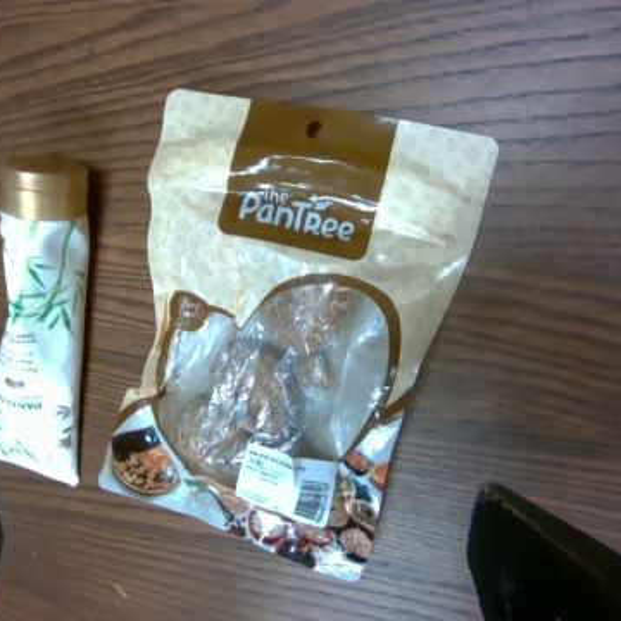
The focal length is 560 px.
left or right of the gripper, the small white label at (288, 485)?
Right.
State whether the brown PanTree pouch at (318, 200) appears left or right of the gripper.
Right.
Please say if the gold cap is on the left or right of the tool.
Left.
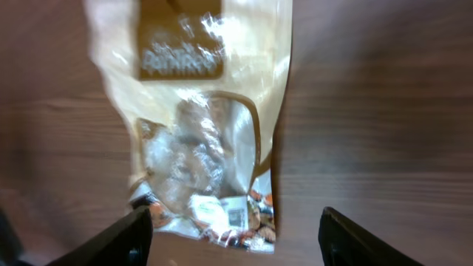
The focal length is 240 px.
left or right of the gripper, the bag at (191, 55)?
Left.
